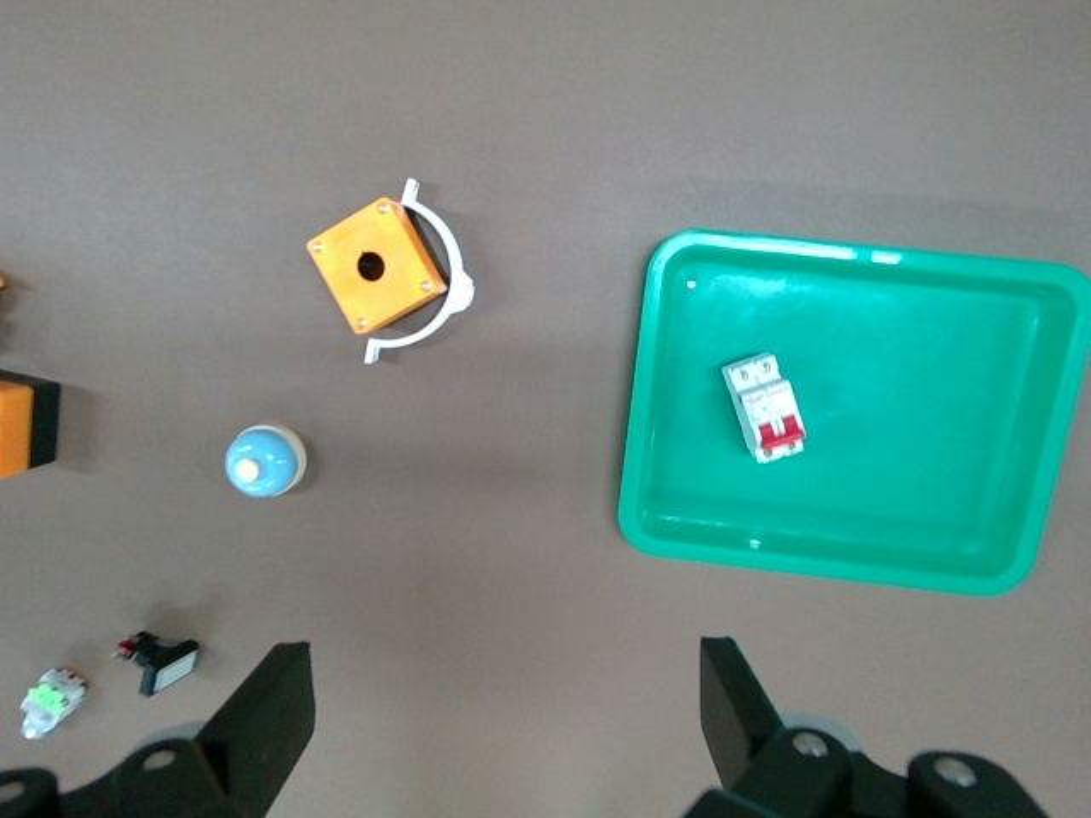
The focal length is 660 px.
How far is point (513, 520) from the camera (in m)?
0.577
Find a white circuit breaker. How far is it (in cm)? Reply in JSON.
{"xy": [762, 399], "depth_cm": 48.0}
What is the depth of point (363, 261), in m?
0.492
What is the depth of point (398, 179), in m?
0.530
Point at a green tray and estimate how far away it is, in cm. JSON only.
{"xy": [933, 365], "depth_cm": 51.7}
